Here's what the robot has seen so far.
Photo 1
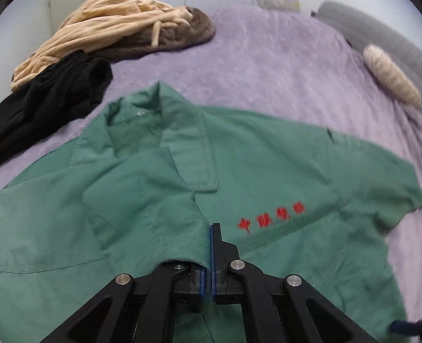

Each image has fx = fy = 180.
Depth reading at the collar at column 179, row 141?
20.6 cm
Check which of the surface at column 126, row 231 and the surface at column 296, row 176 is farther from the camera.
the surface at column 296, row 176
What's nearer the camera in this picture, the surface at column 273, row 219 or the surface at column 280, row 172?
the surface at column 273, row 219
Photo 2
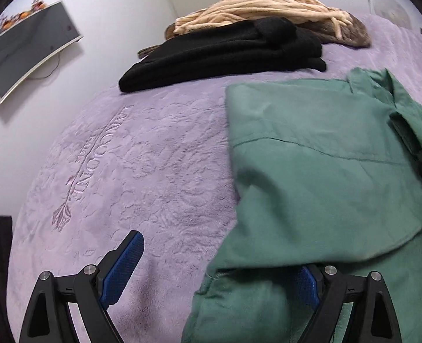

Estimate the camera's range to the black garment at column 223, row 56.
27.1 cm
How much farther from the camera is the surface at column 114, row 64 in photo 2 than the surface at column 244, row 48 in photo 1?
63.2 cm
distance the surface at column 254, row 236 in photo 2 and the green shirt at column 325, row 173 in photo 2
6.9 cm
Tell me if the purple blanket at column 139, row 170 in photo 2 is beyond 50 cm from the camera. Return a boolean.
false
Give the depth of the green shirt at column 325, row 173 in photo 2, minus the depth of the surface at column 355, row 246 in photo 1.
-3.1 cm
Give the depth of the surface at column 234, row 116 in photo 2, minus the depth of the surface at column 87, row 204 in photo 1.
3.5 cm
